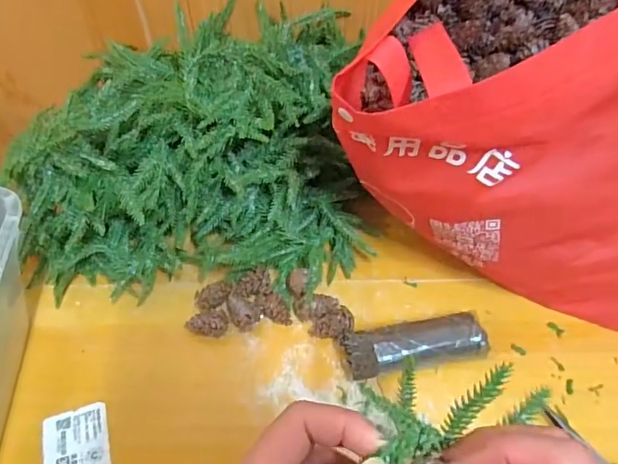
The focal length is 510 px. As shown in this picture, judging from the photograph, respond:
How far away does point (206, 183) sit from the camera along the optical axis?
44.1cm

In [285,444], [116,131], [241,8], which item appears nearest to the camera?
[285,444]

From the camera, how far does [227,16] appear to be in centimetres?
58.2

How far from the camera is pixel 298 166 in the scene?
1.499 feet

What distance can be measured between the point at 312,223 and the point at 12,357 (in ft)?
0.925

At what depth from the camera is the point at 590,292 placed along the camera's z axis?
419 millimetres

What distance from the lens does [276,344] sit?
0.426 meters

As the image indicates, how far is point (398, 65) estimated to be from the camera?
0.326 meters

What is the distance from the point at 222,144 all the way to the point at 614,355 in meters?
0.362

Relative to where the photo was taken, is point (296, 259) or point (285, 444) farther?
point (296, 259)

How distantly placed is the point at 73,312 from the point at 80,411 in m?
0.097

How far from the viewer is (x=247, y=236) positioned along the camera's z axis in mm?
453

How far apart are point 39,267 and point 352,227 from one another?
300 mm

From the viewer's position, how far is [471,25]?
1.500 feet

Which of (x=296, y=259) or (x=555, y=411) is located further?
(x=296, y=259)

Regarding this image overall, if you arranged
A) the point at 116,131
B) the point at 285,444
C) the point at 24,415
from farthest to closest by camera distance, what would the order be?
the point at 116,131, the point at 24,415, the point at 285,444

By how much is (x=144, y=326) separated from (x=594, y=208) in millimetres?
366

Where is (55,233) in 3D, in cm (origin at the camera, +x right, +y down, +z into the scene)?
(-21.6, 0.2, 41.7)

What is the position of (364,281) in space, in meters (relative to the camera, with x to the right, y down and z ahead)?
(0.050, 0.045, 0.461)

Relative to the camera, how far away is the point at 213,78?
1.446 ft

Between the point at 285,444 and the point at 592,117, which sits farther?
the point at 592,117

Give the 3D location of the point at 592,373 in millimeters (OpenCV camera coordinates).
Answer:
(222, 111, 415)

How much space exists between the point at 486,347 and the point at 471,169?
15.2 centimetres
